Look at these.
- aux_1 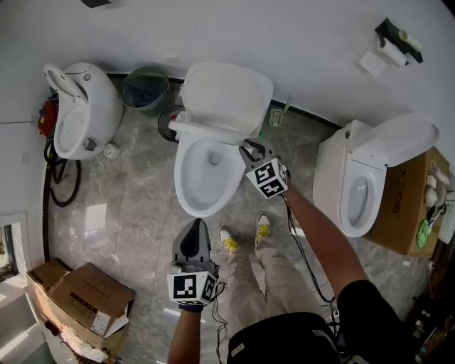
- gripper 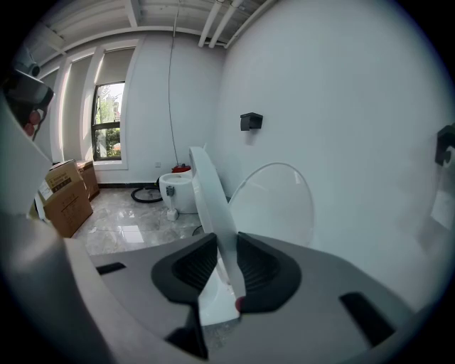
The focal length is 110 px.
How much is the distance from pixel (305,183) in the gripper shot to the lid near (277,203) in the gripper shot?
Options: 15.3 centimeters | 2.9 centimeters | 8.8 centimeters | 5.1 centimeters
8.8 centimeters
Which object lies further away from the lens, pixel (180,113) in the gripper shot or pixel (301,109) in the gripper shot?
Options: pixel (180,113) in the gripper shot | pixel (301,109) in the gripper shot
pixel (180,113) in the gripper shot
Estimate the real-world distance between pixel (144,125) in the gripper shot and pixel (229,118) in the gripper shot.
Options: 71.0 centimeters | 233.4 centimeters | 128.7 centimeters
128.7 centimeters
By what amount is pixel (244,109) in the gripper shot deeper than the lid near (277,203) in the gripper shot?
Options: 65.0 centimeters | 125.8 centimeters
65.0 centimeters
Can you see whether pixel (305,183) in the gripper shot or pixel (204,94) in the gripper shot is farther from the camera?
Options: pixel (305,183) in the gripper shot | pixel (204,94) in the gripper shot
pixel (204,94) in the gripper shot
